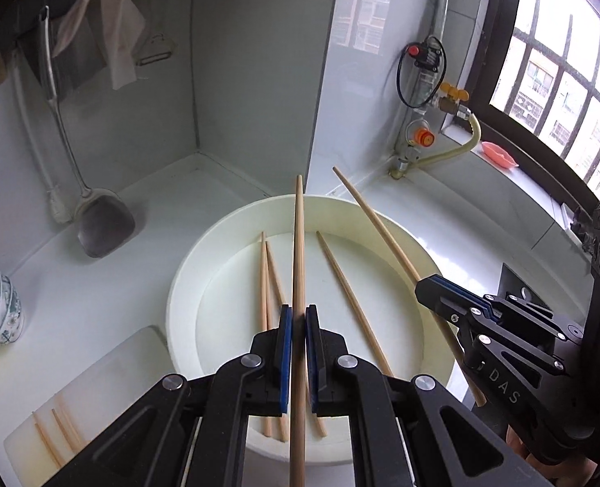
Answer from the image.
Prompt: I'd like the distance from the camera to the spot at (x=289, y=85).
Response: Its depth is about 238 millimeters.

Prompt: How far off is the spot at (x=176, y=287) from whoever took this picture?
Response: Maybe 207 millimeters.

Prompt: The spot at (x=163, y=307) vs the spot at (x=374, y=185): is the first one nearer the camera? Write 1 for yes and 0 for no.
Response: 1

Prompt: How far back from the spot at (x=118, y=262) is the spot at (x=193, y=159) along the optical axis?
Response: It's 134 millimeters farther away.

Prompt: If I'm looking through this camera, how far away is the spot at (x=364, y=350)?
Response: That's 243 millimeters.

